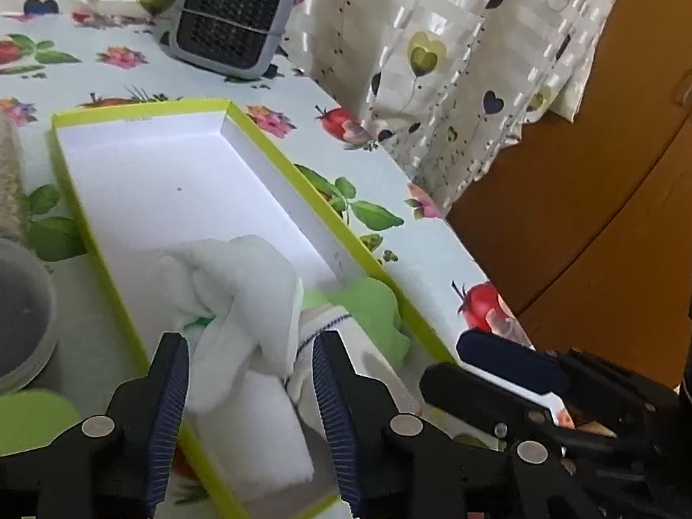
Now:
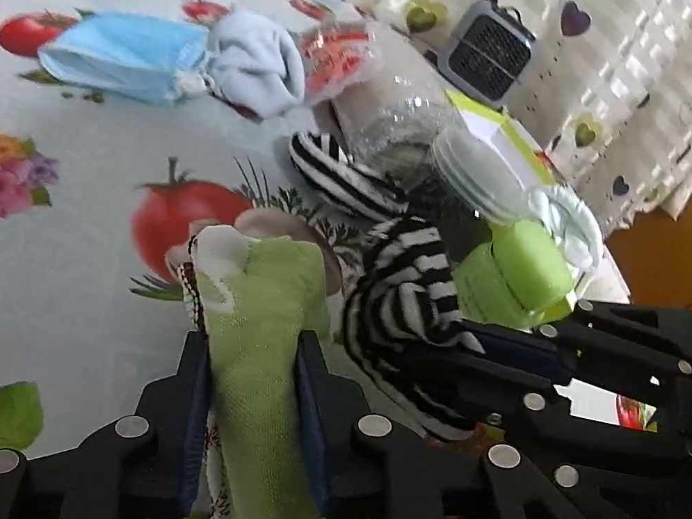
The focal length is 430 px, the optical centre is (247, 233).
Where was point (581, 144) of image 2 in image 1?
[421, 71]
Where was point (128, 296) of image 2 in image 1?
out of view
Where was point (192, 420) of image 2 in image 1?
on the gripper
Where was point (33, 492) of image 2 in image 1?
on the gripper
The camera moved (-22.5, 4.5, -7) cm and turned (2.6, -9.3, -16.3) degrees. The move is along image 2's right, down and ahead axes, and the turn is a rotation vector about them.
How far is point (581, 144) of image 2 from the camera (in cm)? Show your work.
Match in image 1: (421, 71)
Lens distortion: too large to triangulate
Depth by eye ≈ 66.5 cm
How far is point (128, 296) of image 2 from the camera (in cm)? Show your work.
Match in image 1: out of view, so can't triangulate
Depth by eye ≈ 15.6 cm
